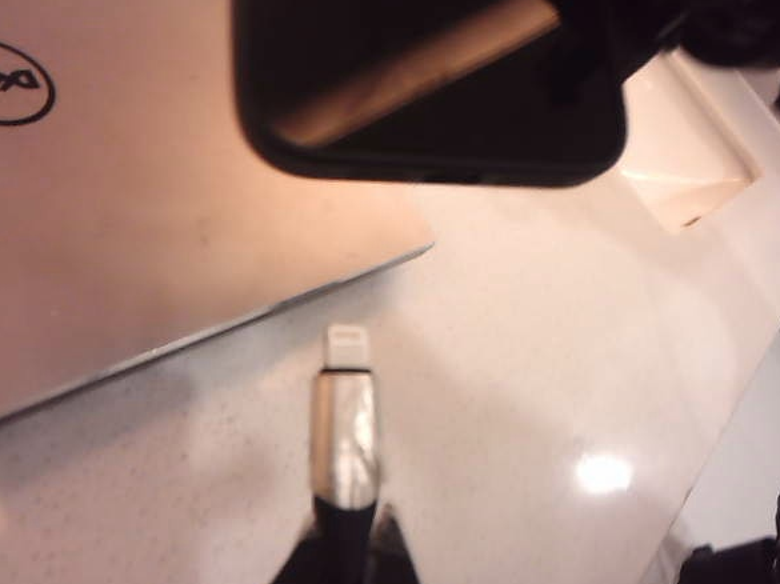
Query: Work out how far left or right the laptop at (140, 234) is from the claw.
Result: Left: 0.089 metres.
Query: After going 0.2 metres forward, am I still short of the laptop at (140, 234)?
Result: No.
